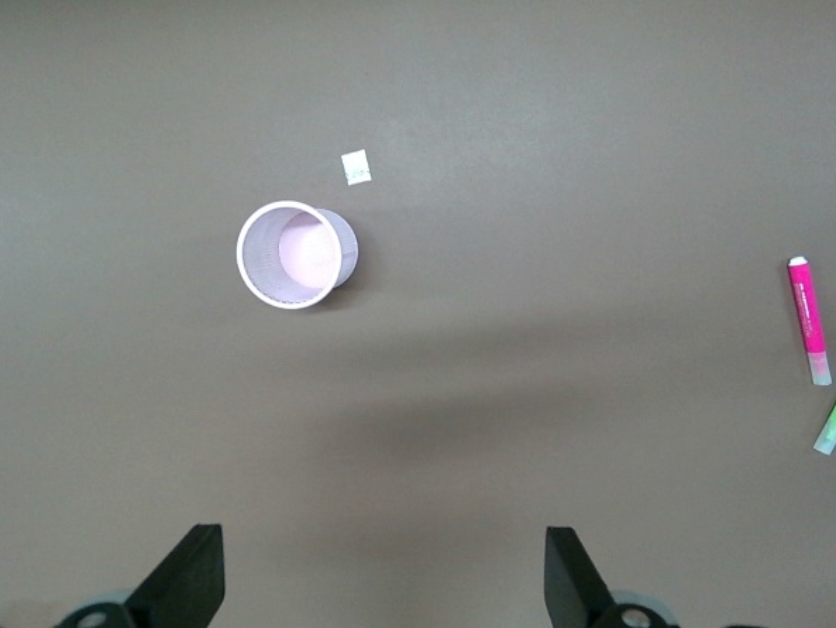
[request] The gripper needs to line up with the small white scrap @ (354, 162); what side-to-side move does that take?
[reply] left by 5.5 centimetres
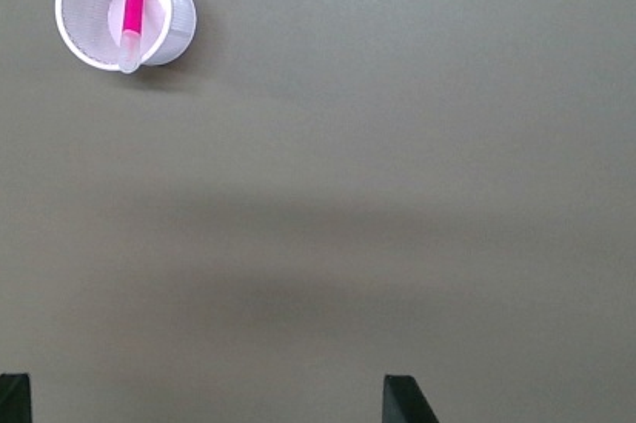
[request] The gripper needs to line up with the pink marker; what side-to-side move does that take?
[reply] left by 7.7 centimetres
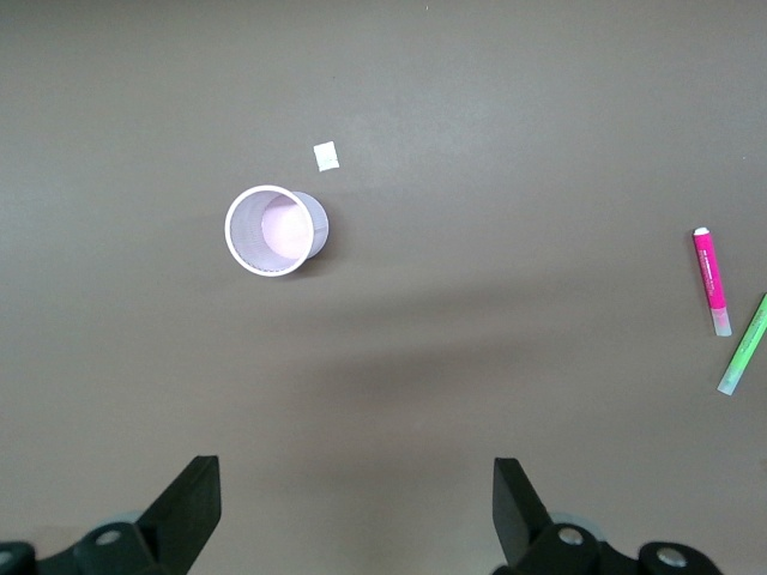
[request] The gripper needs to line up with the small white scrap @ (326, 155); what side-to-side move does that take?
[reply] left by 6.1 centimetres
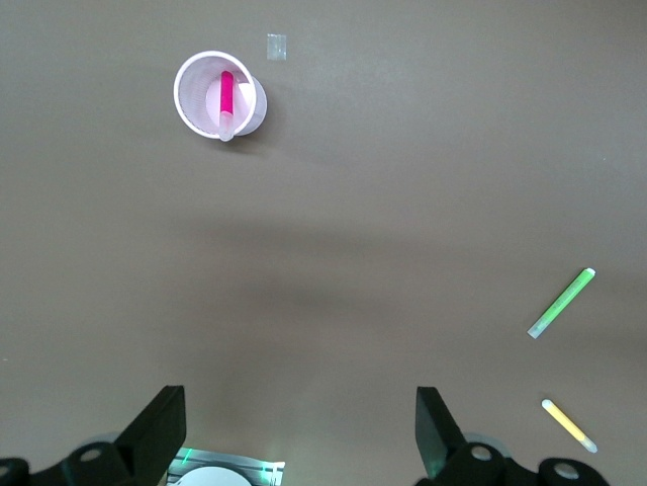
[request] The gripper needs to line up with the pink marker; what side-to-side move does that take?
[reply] left by 10.0 centimetres
